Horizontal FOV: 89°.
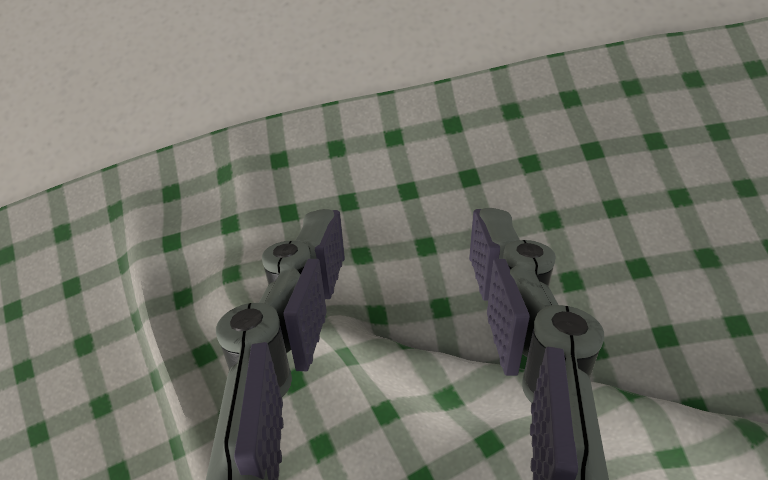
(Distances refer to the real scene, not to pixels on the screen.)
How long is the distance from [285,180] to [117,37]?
0.16 meters

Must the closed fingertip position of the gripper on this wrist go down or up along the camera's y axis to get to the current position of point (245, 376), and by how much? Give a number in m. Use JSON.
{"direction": "down", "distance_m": 0.022}

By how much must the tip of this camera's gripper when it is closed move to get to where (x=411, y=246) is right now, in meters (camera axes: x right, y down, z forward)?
(0.006, -0.003, 0.062)

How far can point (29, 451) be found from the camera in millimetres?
194

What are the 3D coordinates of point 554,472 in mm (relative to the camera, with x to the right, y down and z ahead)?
(28, 39, 65)

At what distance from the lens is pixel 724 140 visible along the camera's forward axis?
20.9 cm

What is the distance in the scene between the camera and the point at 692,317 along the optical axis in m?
0.19

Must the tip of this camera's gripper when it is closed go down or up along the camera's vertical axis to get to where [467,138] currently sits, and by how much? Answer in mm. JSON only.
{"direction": "up", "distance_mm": 63}

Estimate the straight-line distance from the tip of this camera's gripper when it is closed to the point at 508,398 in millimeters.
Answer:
81

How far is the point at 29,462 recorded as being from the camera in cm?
19.2

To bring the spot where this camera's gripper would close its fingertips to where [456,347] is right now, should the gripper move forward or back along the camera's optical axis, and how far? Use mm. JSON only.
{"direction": "forward", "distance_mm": 52}

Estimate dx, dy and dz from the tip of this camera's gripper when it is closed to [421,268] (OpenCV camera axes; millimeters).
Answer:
(11, 8, 61)

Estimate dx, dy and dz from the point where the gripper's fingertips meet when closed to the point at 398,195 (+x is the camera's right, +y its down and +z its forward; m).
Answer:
(0.000, -0.031, 0.074)

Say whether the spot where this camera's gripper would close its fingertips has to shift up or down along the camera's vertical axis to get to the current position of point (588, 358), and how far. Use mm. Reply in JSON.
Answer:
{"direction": "down", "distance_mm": 20}

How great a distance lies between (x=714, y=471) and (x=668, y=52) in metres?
0.21

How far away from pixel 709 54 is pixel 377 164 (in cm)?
19.8

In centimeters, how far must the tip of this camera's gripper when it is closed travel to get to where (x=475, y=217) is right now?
3.0

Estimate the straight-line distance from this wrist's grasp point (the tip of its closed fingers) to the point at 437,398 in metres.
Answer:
0.07

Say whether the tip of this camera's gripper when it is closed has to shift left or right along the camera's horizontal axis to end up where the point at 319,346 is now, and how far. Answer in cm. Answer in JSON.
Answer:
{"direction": "left", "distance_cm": 3.9}

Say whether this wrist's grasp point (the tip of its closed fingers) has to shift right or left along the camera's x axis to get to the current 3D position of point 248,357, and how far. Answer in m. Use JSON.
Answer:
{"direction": "left", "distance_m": 0.038}
